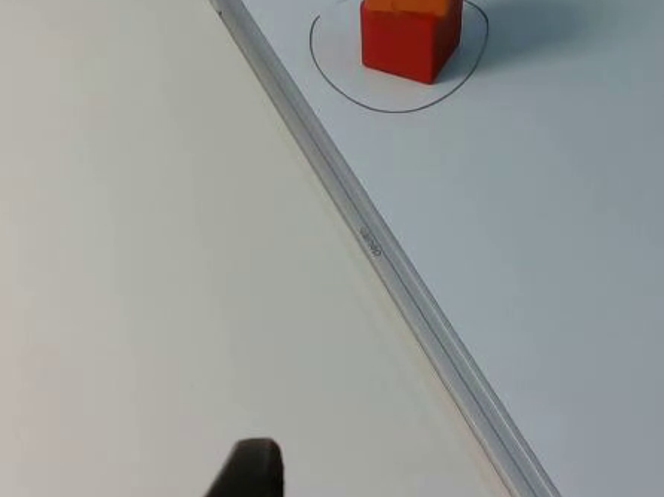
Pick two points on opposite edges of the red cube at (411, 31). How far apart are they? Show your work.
Real size ≈ 6.4 cm
Opposite edges: (362, 31), (459, 31)
Apparent size = 459 − 362 = 97 px
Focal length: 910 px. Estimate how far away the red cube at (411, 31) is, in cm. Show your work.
Distance = focal length × real size / apparent size = 910 × 6.4 / 97 = 60.0 cm
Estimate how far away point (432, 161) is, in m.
0.547
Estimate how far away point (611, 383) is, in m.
0.441
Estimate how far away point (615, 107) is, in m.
0.570
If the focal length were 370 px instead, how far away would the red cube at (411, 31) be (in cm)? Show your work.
Distance = focal length × real size / apparent size = 370 × 6.4 / 97 = 24.4 cm
